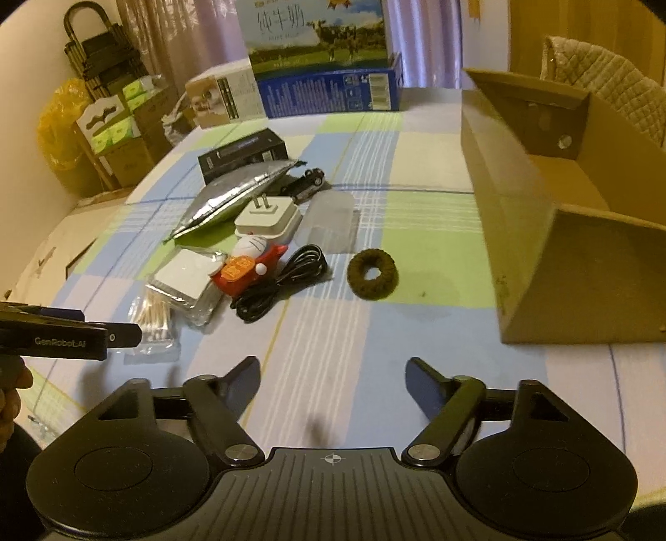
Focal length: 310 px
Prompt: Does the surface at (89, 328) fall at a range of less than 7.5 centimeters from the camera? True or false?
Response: False.

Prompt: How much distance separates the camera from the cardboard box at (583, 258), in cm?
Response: 13.6 centimeters.

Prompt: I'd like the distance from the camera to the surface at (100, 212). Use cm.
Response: 112.4 centimeters.

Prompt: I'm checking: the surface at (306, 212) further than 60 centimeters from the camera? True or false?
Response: False.

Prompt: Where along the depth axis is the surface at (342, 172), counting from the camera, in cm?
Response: 41.0 centimeters.

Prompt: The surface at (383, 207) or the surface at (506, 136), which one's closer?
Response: The surface at (506, 136).

